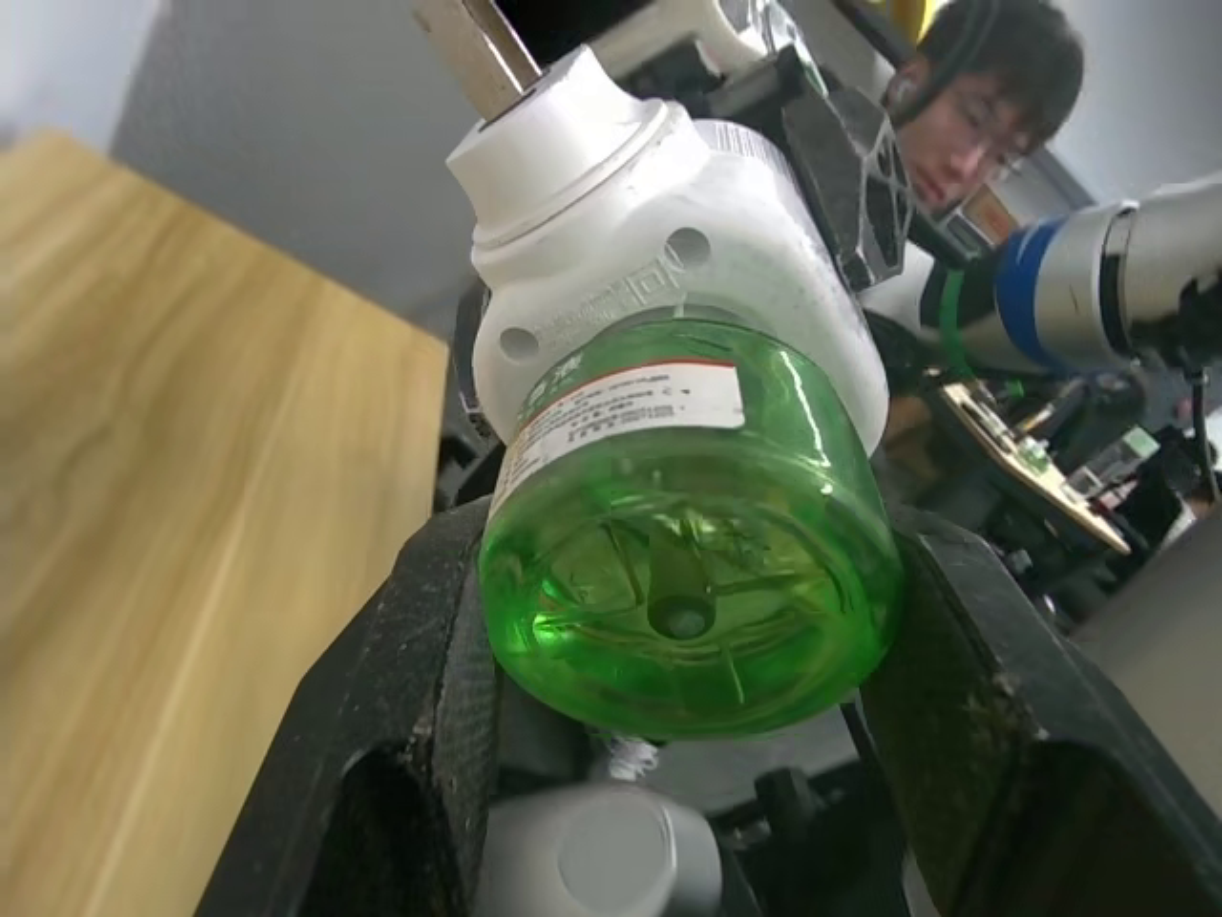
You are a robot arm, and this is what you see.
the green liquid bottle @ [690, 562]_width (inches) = 1.5
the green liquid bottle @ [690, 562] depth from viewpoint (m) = 0.072
